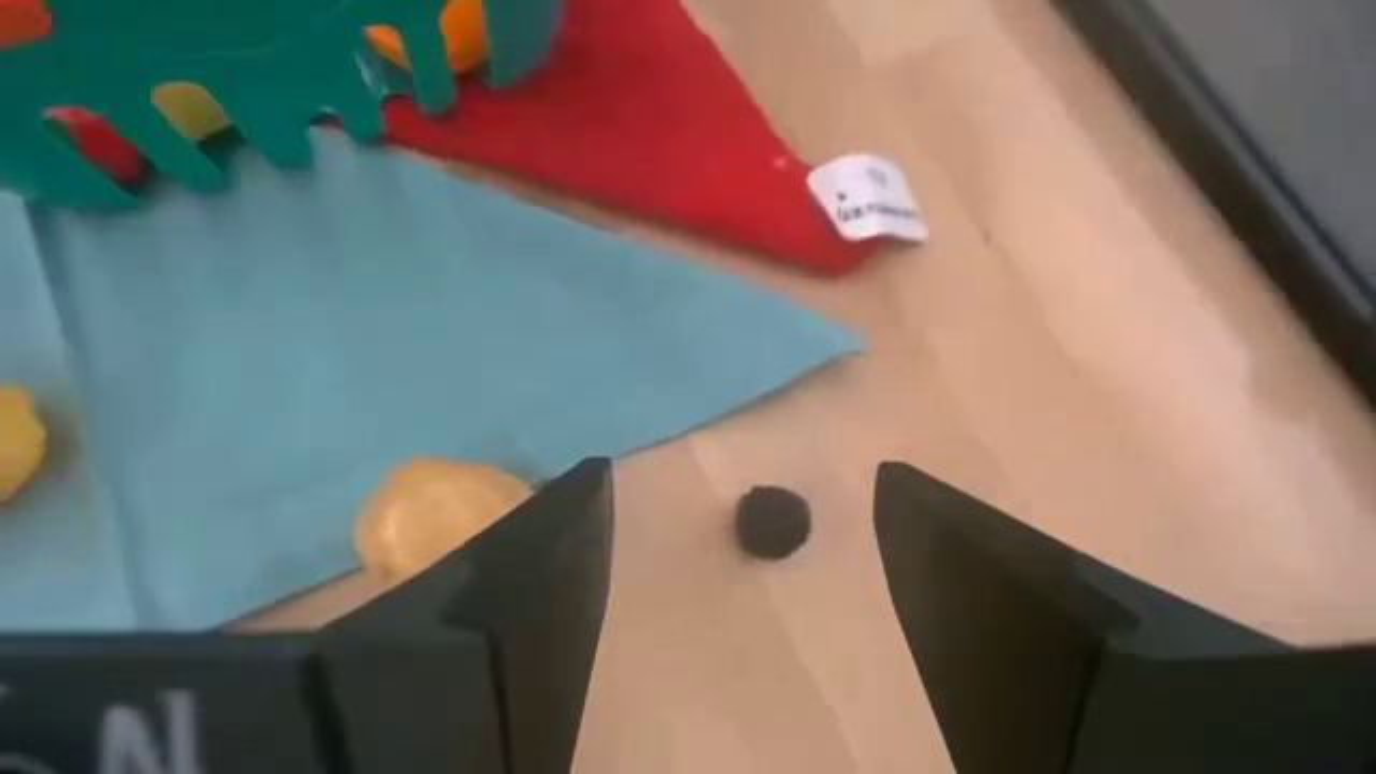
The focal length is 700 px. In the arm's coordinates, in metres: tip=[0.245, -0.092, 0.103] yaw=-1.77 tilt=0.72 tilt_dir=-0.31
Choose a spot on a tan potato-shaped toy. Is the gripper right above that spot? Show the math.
Tan potato-shaped toy: pixel (441, 497)
Going straight down, the gripper lands at: (686, 573)
Gap right in the image ≈ -0.068 m
Gap up in the image ≈ 0.016 m
Image right, in the arm's axes = (cos(yaw), sin(yaw)) = (cos(-1.77), sin(-1.77)) = (-0.198, -0.980)
Image up, in the arm's axes = (-sin(yaw), cos(yaw)) = (0.980, -0.198)
Move = gap right × image right + gap up × image up = -0.068 × (-0.198, -0.980) + 0.016 × (0.980, -0.198) = (0.029, 0.063) m
Goal = tip + move = (0.245, -0.092) + (0.029, 0.063) = (0.274, -0.029) m
Length of the move = √(0.029² + 0.063²) = 0.069 m
Lined up (within 0.02 m)? 0.069 ≥ 0.02, so no
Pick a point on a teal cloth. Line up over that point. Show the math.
Teal cloth: pixel (289, 332)
Going straight down, the gripper lands at: (686, 573)
Gap right in the image ≈ -0.129 m
Gap up in the image ≈ 0.073 m
Image right, in the arm's axes = (cos(yaw), sin(yaw)) = (cos(-1.77), sin(-1.77)) = (-0.198, -0.980)
Image up, in the arm's axes = (-sin(yaw), cos(yaw)) = (0.980, -0.198)
Move = gap right × image right + gap up × image up = -0.129 × (-0.198, -0.980) + 0.073 × (0.980, -0.198) = (0.097, 0.112) m
Goal = tip + move = (0.245, -0.092) + (0.097, 0.112) = (0.342, 0.020) m
Length of the move = √(0.097² + 0.112²) = 0.148 m
Lined up before the move (within 0.02 m)? 0.148 ≥ 0.02, so no
